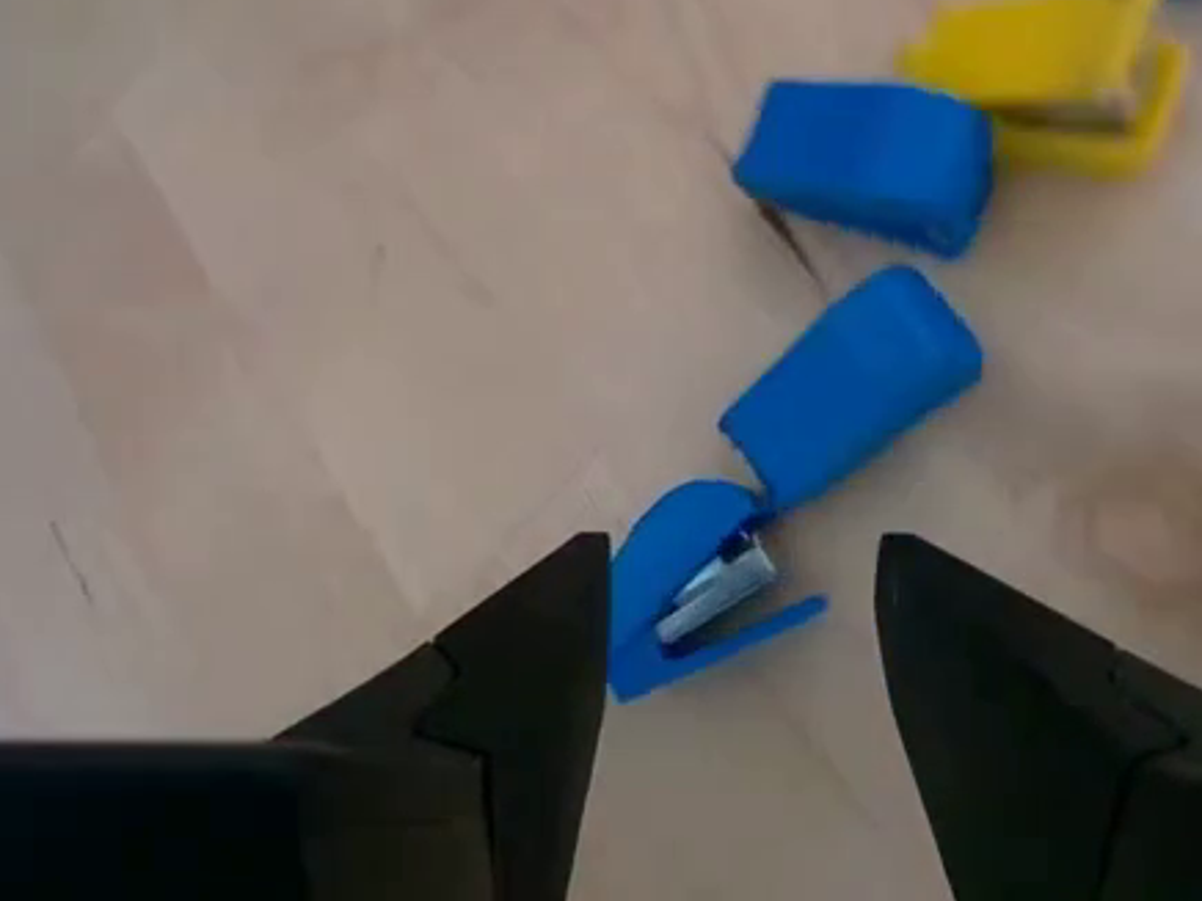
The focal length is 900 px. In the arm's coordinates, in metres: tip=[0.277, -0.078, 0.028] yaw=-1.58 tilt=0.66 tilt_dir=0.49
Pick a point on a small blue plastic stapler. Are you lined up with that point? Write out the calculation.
Small blue plastic stapler: pixel (803, 475)
Where the gripper would land if lowered vertically: (801, 583)
Error right in the image ~ 0.003 m
Error up in the image ~ 0.016 m
Image right, in the arm's axes = (cos(yaw), sin(yaw)) = (cos(-1.58), sin(-1.58)) = (-0.009, -1.000)
Image up, in the arm's axes = (-sin(yaw), cos(yaw)) = (1.000, -0.009)
Move = error right * image right + error up * image up = 0.003 * (-0.009, -1.000) + 0.016 * (1.000, -0.009) = (0.016, -0.003) m
Goal = tip + move = (0.277, -0.078) + (0.016, -0.003) = (0.293, -0.081) m
Distance to move = sqrt(0.016**2 + (-0.003)**2) = 0.016 m
Lined up (within 0.02 m)? 0.016 < 0.02, so yes
